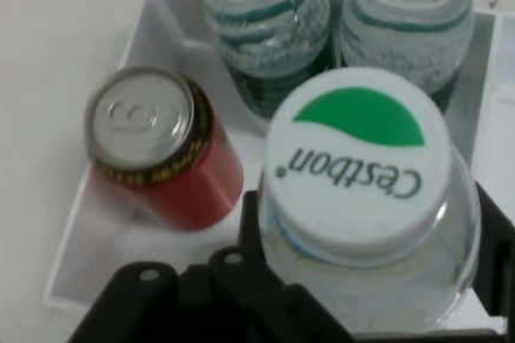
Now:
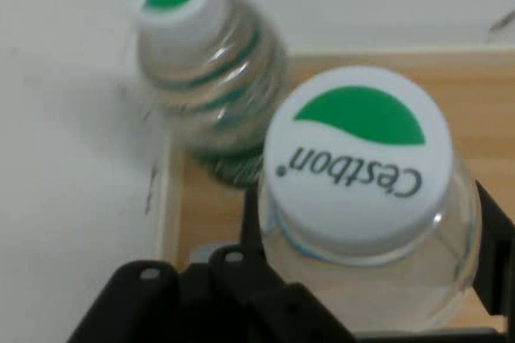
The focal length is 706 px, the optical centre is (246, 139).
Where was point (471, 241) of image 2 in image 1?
moved
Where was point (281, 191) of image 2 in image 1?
moved
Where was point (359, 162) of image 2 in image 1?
moved
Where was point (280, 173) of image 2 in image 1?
moved
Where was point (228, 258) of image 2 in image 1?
on the gripper
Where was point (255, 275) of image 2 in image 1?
on the gripper
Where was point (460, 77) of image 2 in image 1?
out of view
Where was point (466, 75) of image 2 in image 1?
out of view
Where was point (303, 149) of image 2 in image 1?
moved
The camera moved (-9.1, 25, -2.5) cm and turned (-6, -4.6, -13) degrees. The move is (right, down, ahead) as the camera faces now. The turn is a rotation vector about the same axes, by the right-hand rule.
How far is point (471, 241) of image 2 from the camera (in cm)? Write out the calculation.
Match in image 1: it moved, so can't triangulate
Depth by eye ≈ 16.1 cm
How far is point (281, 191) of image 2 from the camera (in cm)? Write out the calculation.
Match in image 1: it moved, so can't triangulate
Depth by eye ≈ 14.6 cm
